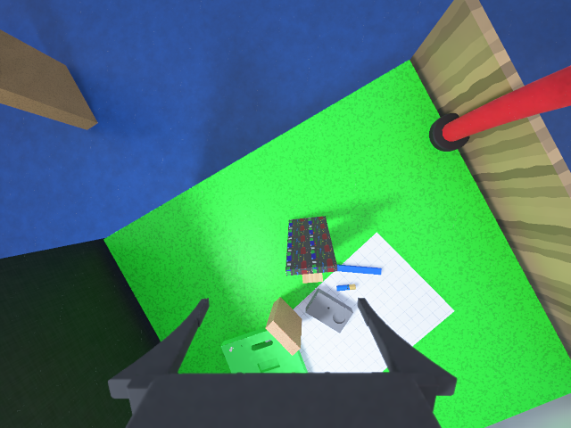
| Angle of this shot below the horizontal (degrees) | 84 degrees |
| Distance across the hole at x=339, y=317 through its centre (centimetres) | 3.3 centimetres |
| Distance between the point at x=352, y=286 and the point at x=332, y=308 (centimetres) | 7.8 centimetres |
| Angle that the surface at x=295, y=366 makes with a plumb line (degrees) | 90 degrees |
